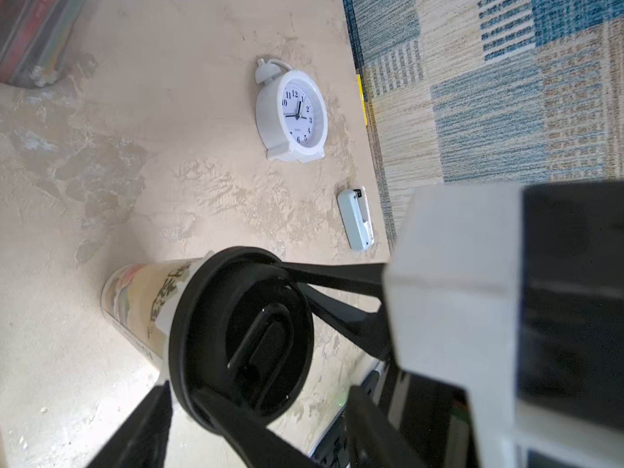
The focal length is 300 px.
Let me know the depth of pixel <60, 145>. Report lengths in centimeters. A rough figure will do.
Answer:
about 21 centimeters
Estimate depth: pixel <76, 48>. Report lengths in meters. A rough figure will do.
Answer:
about 0.22 meters
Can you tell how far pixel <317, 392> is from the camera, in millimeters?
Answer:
about 454 millimeters
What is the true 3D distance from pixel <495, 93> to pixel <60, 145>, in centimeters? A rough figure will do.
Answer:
about 61 centimeters
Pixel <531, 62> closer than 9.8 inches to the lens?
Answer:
no
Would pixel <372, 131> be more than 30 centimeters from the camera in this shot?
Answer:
yes
